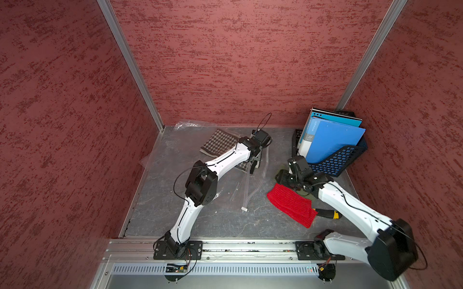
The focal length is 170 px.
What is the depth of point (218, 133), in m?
1.154
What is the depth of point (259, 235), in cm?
79.8
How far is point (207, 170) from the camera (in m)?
0.562
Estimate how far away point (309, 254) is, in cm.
74.3
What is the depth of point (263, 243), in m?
0.787
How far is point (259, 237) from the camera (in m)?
0.794
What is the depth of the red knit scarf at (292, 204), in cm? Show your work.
Edges: (285, 213), (299, 194)
Real size ≈ 12.3 cm
Size in pixels = √((299 − 285)² + (213 − 194)²) = 24 px
Distance from the camera = focal length × real size ÷ size in pixels = 170 × 12.3 ÷ 24 = 87.1 cm
